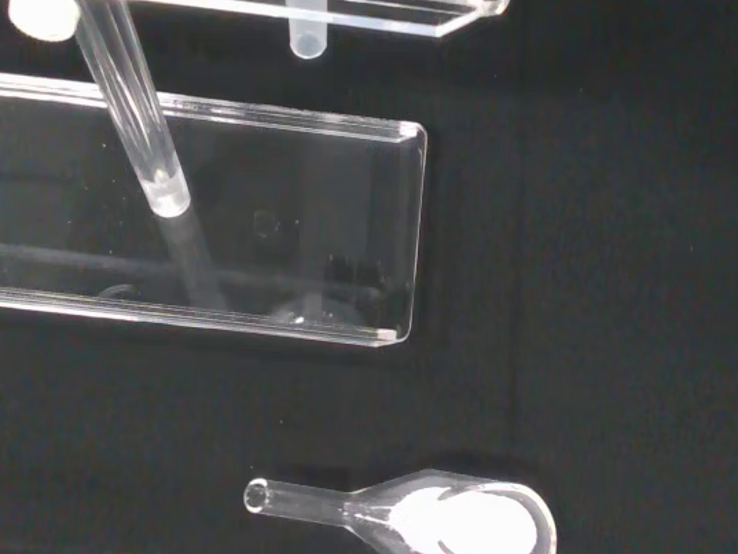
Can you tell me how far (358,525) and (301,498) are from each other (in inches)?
0.87

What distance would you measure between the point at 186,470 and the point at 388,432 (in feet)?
0.241

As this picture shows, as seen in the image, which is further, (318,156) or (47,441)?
(318,156)

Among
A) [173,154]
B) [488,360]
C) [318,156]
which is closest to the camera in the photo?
[173,154]

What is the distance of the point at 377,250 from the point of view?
33.4cm

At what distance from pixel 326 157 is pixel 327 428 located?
0.112 meters

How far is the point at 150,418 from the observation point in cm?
30.6

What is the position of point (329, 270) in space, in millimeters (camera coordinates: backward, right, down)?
(-330, -16, -3)

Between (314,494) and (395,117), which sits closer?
(314,494)

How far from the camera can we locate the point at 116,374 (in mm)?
312

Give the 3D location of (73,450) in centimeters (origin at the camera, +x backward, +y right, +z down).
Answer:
(-30.1, -10.5, 6.2)

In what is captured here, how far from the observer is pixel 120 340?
0.316 meters

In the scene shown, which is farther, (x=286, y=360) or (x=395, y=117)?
(x=395, y=117)

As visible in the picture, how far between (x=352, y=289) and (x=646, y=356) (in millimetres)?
116

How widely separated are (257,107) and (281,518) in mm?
168

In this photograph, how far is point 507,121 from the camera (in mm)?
360

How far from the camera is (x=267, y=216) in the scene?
336 millimetres

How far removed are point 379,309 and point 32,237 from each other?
138mm

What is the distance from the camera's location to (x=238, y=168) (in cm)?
34.3

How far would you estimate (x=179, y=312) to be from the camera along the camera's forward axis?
0.320 metres

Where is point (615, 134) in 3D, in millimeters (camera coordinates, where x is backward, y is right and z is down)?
(-361, 105, -61)

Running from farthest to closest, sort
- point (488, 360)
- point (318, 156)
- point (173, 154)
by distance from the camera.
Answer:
point (318, 156) → point (488, 360) → point (173, 154)

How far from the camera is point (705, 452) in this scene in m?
0.313
